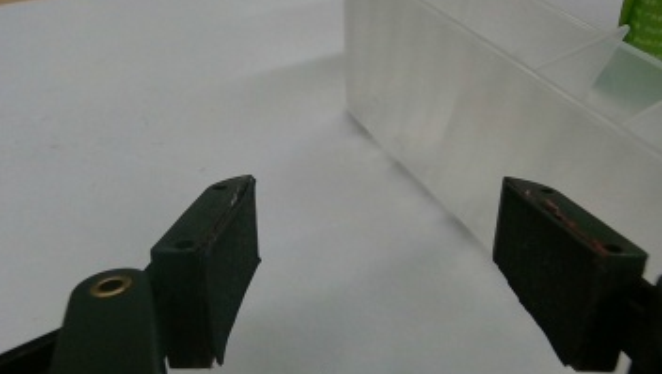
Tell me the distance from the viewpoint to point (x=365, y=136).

Maybe 24 cm.

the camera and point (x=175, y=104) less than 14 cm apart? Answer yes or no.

No.

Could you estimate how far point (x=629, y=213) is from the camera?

The depth is 12 cm.

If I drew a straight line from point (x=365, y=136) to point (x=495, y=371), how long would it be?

Best guess: 14 cm.

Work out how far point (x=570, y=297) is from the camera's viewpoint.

Roughly 7 cm.

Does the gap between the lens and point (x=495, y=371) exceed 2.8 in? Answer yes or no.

Yes.

